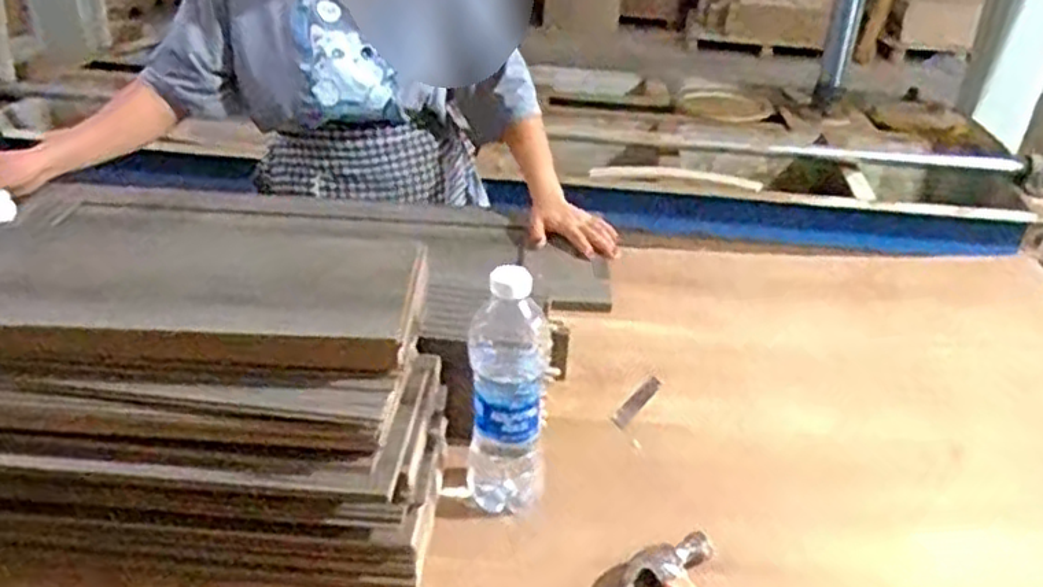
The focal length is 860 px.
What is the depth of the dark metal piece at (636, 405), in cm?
92.7
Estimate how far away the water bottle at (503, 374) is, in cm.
74.1
